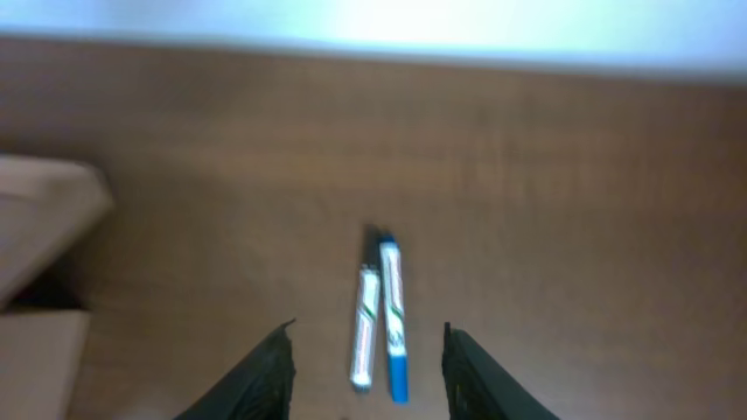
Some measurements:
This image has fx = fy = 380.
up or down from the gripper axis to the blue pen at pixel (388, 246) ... Down
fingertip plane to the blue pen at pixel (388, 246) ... 224 mm
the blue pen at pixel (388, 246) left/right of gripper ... Right
